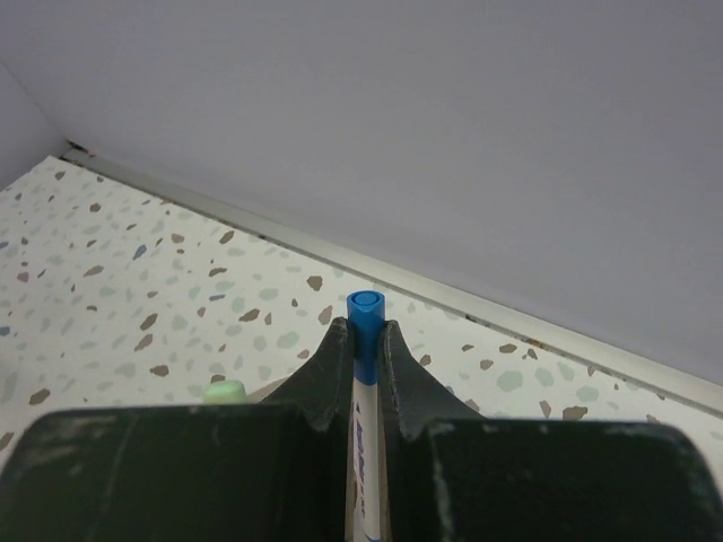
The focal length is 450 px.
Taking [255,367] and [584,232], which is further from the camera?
[255,367]

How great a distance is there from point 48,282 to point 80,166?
0.23 m

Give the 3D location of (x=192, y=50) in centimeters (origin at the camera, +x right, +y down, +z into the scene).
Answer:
(-15.1, -19.3, 37.3)

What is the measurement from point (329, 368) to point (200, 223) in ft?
1.50

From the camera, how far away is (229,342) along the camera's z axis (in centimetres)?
40.6

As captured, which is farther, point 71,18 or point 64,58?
point 64,58

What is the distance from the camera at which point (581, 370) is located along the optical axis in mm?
341

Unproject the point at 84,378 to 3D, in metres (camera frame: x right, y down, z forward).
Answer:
(-0.265, 0.094, 0.407)

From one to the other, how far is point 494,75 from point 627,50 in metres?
0.07

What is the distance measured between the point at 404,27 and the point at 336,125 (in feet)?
0.36

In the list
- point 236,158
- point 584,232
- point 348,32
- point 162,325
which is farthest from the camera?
point 236,158

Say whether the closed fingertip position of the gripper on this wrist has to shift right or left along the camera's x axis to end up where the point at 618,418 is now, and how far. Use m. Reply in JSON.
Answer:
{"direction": "right", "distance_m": 0.020}

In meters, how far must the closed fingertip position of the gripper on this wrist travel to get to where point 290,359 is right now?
0.25

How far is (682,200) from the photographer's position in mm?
251

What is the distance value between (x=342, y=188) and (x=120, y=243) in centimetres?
28.5

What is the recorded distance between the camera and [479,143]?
29.5cm

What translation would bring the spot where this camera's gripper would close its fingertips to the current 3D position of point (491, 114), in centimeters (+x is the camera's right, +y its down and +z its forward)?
(7.6, -11.9, 12.4)

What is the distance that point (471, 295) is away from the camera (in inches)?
16.17

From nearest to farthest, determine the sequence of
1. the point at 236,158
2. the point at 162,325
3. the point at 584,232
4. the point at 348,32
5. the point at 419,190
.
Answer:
the point at 348,32 → the point at 584,232 → the point at 419,190 → the point at 162,325 → the point at 236,158

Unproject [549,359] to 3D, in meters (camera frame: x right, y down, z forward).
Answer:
(0.142, 0.065, 0.350)

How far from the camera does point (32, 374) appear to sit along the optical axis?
418 millimetres

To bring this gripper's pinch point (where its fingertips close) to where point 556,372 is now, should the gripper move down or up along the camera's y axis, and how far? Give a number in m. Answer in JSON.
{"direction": "down", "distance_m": 0.055}

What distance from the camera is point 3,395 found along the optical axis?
409 millimetres

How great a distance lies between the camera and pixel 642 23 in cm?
19.9

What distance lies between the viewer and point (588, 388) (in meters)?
0.33

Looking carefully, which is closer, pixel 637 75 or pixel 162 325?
pixel 637 75

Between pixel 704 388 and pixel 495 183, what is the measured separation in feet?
0.72
